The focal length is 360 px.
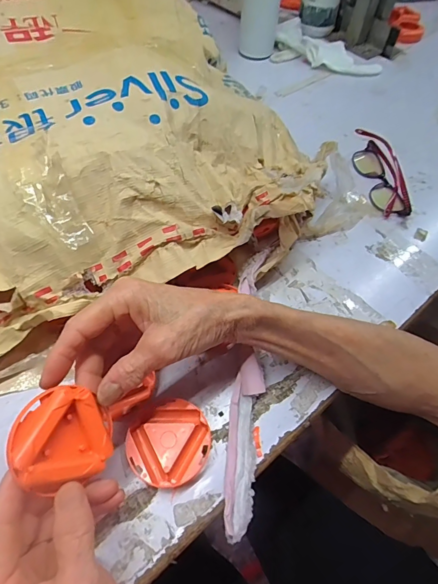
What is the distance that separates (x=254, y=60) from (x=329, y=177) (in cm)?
36.6

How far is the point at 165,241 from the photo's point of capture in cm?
30.3

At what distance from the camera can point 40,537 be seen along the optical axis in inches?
8.76

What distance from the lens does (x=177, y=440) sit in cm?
28.0

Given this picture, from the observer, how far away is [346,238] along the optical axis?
424 mm

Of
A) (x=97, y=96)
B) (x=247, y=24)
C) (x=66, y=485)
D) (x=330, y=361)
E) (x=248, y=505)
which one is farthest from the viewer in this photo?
(x=247, y=24)

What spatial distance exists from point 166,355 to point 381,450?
90.1 cm

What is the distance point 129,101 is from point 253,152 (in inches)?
5.48

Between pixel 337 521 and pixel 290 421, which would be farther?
pixel 337 521

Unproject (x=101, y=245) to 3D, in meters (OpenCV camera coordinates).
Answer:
(-0.099, -0.039, 0.303)

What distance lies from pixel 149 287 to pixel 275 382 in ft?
0.492

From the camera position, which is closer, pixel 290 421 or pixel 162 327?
pixel 162 327

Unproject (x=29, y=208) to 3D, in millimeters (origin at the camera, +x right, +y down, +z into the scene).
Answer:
(-147, -65, 279)

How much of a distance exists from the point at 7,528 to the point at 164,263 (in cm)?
19.7

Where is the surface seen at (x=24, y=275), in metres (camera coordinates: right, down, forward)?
(-0.155, -0.013, 0.288)

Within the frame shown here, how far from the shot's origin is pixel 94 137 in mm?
294

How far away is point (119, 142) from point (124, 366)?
0.601 ft

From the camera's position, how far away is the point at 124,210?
0.969ft

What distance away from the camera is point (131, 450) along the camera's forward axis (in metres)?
0.275

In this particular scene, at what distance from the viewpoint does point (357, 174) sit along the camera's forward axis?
0.489m

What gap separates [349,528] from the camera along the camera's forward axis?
0.502 meters

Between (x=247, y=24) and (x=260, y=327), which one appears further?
(x=247, y=24)

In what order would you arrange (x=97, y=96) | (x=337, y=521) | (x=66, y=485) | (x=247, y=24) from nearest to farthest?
(x=66, y=485)
(x=97, y=96)
(x=337, y=521)
(x=247, y=24)
